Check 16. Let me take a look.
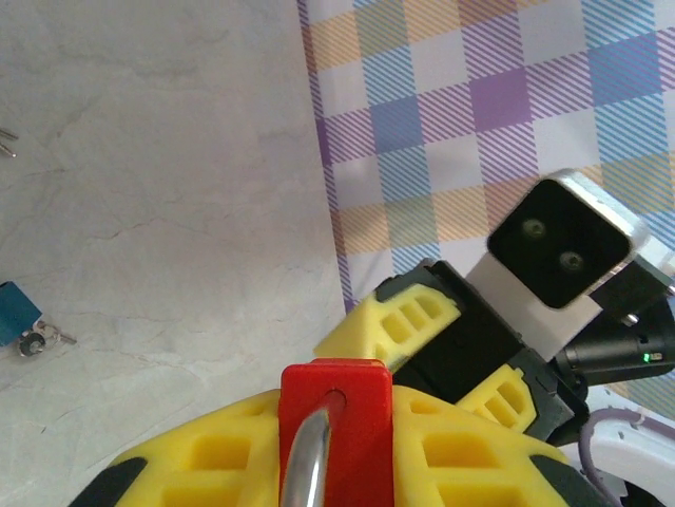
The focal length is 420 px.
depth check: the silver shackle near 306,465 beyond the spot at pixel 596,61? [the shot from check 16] No
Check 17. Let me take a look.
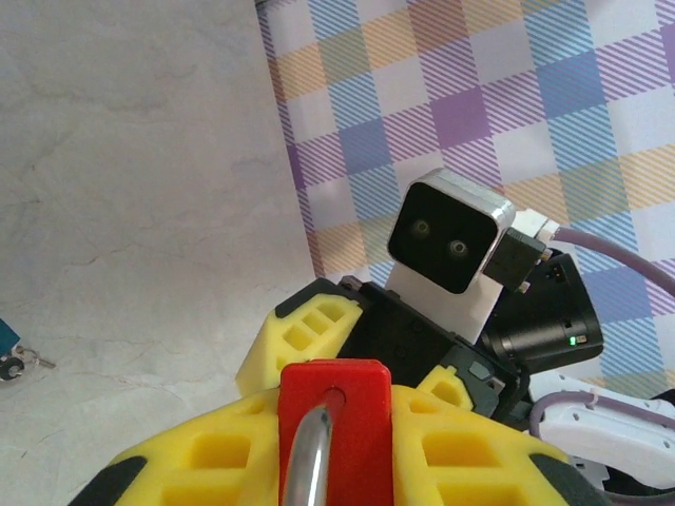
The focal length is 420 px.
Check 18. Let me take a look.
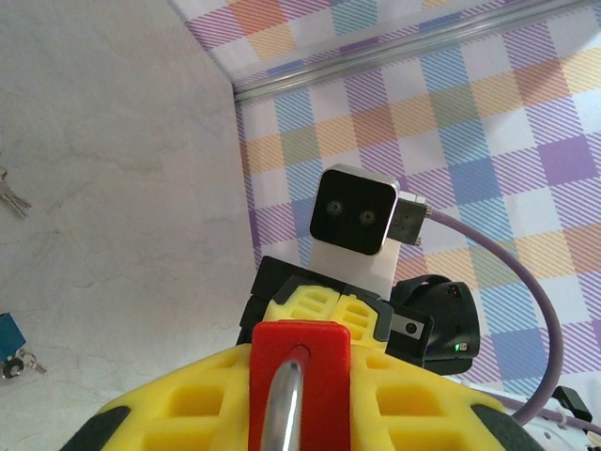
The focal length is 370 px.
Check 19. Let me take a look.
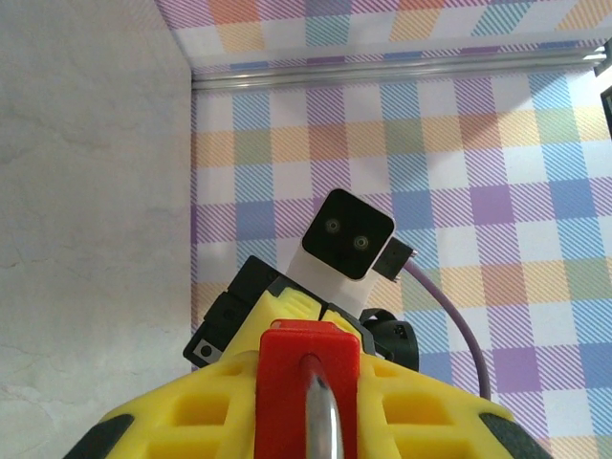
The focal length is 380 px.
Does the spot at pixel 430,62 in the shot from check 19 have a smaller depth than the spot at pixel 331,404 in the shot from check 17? No
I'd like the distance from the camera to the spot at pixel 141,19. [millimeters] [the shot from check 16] 345 mm
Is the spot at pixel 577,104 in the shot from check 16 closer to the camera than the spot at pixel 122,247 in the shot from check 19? No
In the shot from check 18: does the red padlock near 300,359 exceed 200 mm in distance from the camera No
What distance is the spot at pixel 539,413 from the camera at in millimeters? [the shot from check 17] 307 mm
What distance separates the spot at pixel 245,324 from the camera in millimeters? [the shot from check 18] 208 mm
